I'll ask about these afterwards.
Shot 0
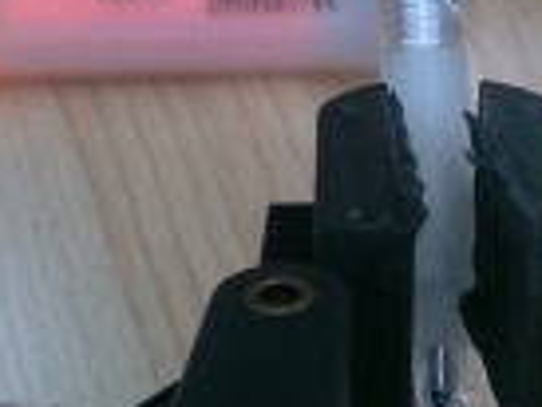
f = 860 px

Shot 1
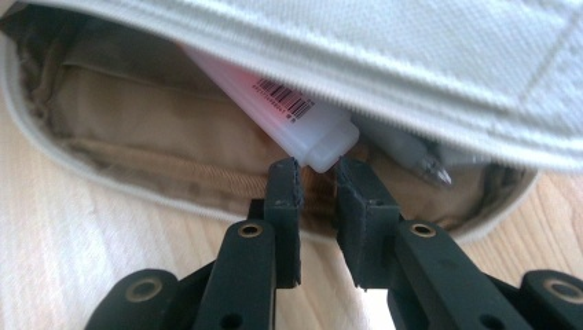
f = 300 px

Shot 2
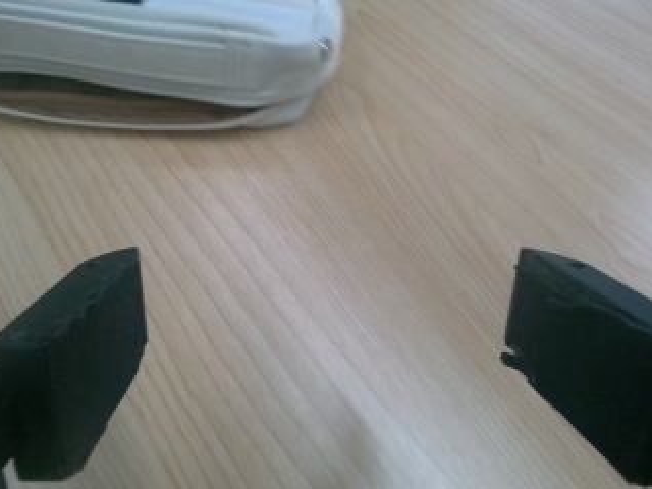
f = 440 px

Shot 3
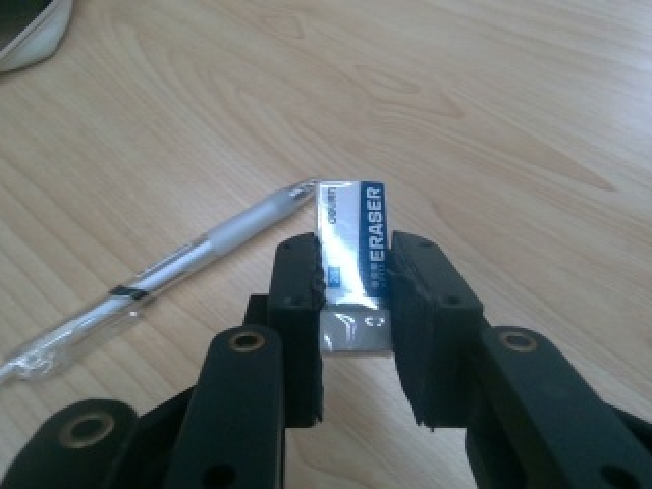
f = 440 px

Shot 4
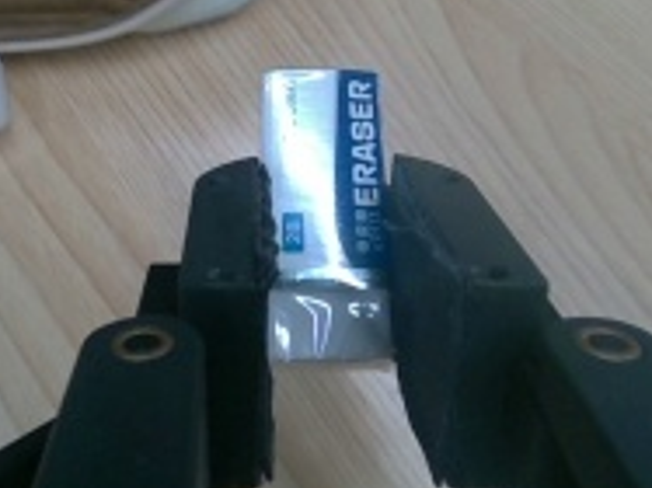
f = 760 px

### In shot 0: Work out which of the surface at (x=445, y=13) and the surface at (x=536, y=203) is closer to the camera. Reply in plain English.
The surface at (x=536, y=203) sits closer.

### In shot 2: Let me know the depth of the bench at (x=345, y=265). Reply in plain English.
The bench at (x=345, y=265) sits about 198 mm away.

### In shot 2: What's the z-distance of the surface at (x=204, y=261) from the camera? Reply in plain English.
That's 190 mm.

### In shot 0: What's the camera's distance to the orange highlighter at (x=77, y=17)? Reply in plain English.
The orange highlighter at (x=77, y=17) sits about 156 mm away.

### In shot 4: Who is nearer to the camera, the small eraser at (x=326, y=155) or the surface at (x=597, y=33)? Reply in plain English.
The small eraser at (x=326, y=155) sits closer.

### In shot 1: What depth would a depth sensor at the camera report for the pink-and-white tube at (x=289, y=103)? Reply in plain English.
I'd estimate 97 mm.

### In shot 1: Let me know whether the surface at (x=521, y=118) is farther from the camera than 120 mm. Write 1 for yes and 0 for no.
0

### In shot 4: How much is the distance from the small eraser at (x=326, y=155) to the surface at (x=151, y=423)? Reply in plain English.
Approximately 44 mm.

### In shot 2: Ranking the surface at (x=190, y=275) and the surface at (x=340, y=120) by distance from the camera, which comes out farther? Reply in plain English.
It's the surface at (x=340, y=120).

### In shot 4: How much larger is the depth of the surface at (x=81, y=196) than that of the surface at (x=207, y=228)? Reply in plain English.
Something like 85 mm.

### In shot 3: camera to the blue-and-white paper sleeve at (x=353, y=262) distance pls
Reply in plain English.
I'd estimate 93 mm.

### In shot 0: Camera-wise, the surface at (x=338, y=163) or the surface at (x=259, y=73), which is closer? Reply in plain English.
The surface at (x=338, y=163), I think.

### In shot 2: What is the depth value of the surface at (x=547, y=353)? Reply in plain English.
87 mm.

